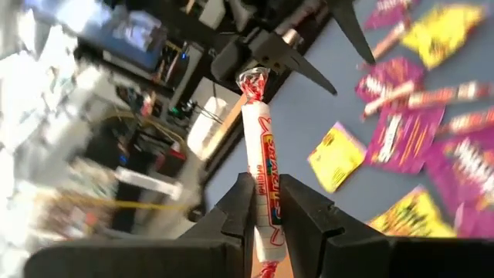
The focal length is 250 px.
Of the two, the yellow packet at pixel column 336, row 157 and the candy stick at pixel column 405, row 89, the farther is the yellow packet.
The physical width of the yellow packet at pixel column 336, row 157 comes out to 7.9 cm.
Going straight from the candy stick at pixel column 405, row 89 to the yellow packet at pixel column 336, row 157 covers 12.0 cm.
